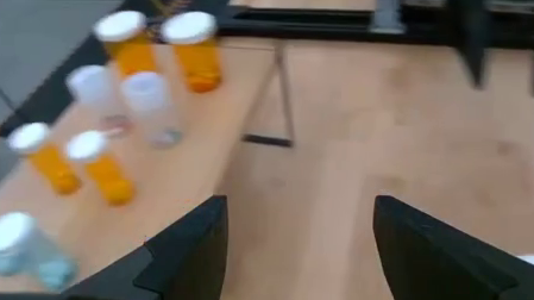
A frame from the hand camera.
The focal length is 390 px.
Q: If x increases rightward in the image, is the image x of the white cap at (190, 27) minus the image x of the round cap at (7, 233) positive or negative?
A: positive
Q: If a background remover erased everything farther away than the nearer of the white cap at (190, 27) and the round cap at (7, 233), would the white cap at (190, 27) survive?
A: no
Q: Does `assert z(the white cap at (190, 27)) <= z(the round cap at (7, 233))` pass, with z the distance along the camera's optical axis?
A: no
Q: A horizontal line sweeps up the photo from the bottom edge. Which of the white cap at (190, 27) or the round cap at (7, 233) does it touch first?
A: the round cap
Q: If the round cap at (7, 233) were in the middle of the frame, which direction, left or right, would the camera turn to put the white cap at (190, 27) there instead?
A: right
